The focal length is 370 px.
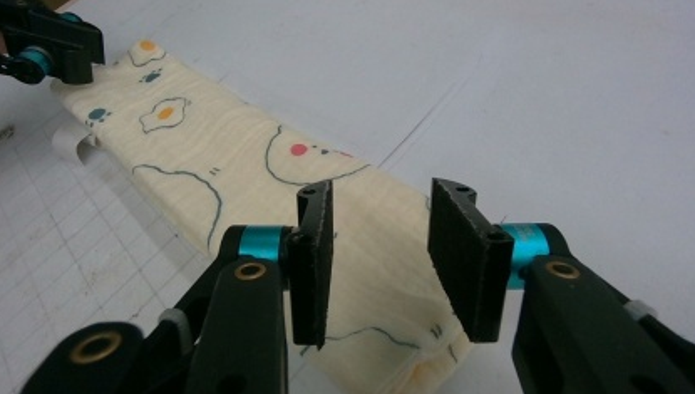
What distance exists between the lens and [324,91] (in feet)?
0.70

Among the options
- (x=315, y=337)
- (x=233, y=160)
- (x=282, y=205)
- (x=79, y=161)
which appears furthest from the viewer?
(x=79, y=161)

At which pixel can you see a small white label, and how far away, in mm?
(76, 146), 231 mm

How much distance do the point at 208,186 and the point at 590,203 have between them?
6.14 inches

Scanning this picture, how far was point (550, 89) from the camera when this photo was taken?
0.558 ft

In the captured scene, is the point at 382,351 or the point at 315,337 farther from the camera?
the point at 382,351

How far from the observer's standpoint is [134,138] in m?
0.20

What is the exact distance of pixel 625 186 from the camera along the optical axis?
0.14 meters

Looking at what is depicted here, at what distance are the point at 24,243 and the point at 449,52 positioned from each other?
0.886 ft

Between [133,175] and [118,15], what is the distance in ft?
0.91

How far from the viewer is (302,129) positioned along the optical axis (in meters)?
0.20

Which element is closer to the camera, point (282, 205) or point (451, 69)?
point (282, 205)

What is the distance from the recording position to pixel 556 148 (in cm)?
15.3

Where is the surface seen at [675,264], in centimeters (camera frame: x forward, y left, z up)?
(11.9, -10.7, -2.2)

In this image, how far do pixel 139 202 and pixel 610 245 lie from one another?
0.22m

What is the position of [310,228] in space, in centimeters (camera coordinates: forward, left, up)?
(7.5, 0.8, -0.7)

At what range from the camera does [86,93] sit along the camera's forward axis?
22.7 cm

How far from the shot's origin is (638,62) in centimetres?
16.6
